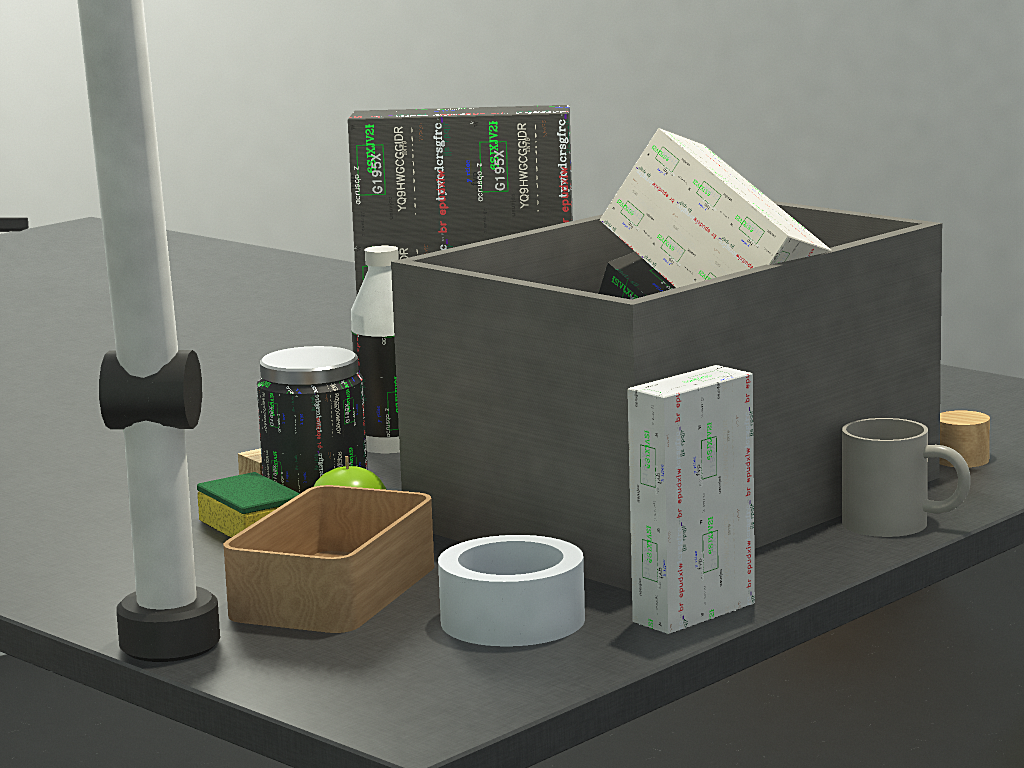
What's the camera depth reading for point column 235, row 483? Use cm. Answer in JSON.

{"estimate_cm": 199}

Looking at this photo, is point column 135, row 485 or the jar seen at column 310, row 414 farther from where the picture was taken? Answer in JSON.

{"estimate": "jar seen at column 310, row 414"}

So how far away from us is the box seen at column 700, row 215 in this picture? Use cm. Answer in JSON.

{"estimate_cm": 190}

